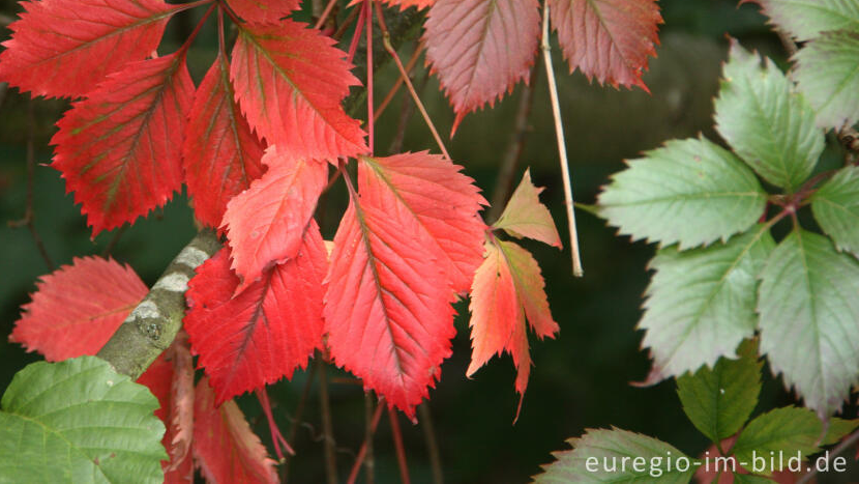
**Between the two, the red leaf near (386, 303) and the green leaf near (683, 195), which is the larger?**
Between the red leaf near (386, 303) and the green leaf near (683, 195), the one that would be longer end to end is the red leaf.

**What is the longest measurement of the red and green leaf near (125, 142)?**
Lengthwise, the red and green leaf near (125, 142) comes in at around 8.0 cm.

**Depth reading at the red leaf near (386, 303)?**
The image puts the red leaf near (386, 303) at a depth of 43.6 cm.

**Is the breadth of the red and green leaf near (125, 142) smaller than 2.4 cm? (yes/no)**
No.

